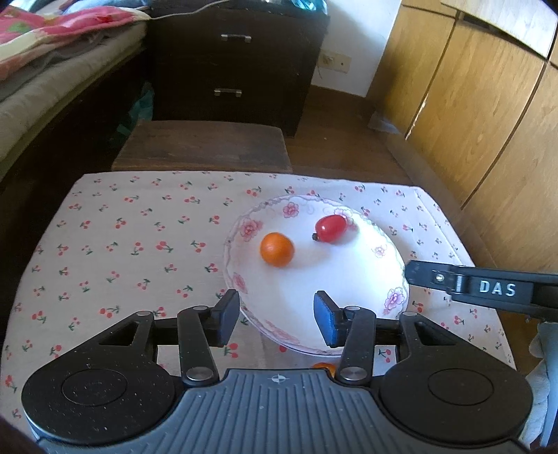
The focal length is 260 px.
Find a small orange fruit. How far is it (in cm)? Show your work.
Location: (277, 249)
Opposite edges: (261, 239), (291, 260)
Apparent size = sqrt((291 - 261)**2 + (260 - 239)**2) = 37 px
Physical size ~ 3.5 cm
Distance = focal length * physical size / apparent size = 260 * 3.5 / 37 = 24.6 cm
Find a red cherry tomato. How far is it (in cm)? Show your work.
Location: (331, 227)
Opposite edges: (316, 233), (348, 224)
Apparent size = sqrt((348 - 316)**2 + (233 - 224)**2) = 33 px
Physical size ~ 3.8 cm
Distance = focal length * physical size / apparent size = 260 * 3.8 / 33 = 29.9 cm
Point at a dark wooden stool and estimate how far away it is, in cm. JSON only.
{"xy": [202, 147], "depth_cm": 38.8}
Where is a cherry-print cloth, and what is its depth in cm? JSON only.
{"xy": [122, 244], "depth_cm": 24.5}
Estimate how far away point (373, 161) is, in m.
1.004
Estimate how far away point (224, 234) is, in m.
0.288
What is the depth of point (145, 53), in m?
0.590
